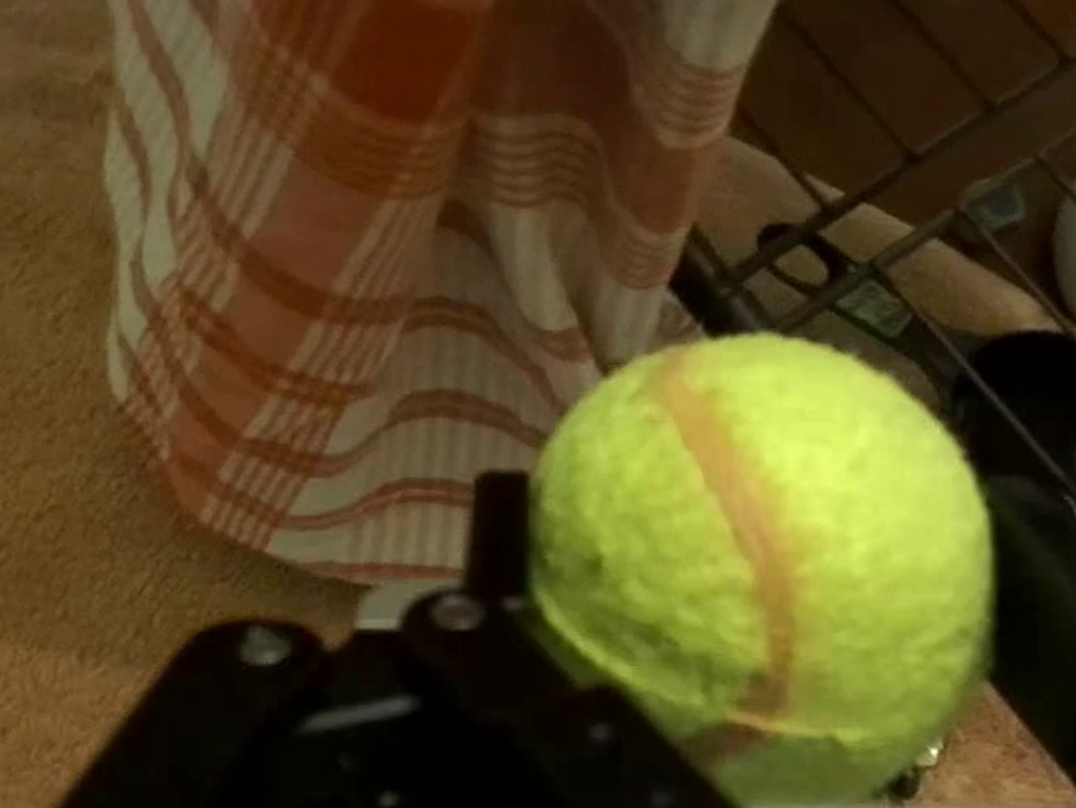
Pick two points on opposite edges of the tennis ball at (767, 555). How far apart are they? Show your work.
Actual size ~ 6.0 cm
Edge pixels: (573, 406), (961, 705)
Size in the image = sqrt((961 - 573)**2 + (705 - 406)**2) = 490 px
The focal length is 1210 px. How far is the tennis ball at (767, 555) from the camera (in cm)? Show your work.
Distance from the camera = focal length * actual size / size in the image = 1210 * 6.0 / 490 = 14.8 cm
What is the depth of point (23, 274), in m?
0.410
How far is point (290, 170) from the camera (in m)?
0.227
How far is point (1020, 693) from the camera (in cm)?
14.7
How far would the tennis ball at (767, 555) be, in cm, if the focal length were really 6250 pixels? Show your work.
Distance from the camera = focal length * actual size / size in the image = 6250 * 6.0 / 490 = 76.5 cm
